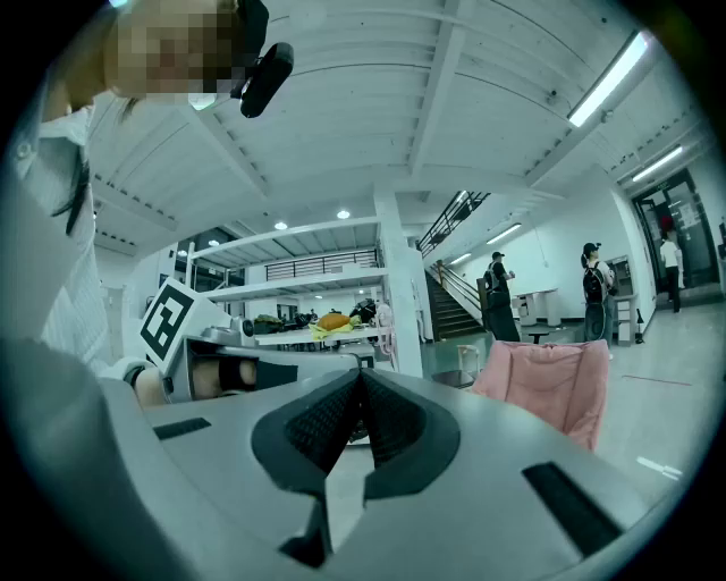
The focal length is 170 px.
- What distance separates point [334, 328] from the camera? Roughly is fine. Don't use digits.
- one hundred twelve centimetres
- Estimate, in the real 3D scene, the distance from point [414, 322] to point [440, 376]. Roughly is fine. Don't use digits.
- fifty-nine centimetres
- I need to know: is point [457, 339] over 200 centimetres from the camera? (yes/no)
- yes
